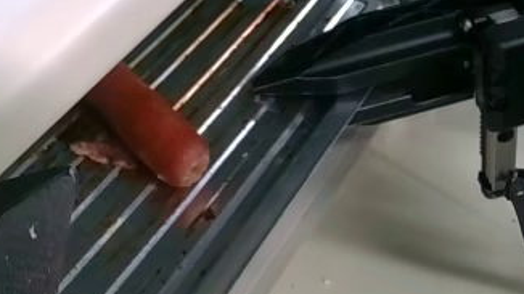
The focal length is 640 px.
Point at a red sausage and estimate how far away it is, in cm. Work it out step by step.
Position in the image: (145, 126)
Edge pixels: (128, 152), (172, 107)
Apparent span = sqrt((172 - 128)^2 + (152 - 107)^2) = 63 px
Physical span ≈ 2.1 cm
Depth = focal length * physical span / apparent span = 640 * 2.1 / 63 = 21.3 cm
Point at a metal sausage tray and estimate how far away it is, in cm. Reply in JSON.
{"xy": [187, 283], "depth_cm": 18.5}
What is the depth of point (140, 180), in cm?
20.9
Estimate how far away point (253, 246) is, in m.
0.190
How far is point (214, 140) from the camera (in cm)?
21.9
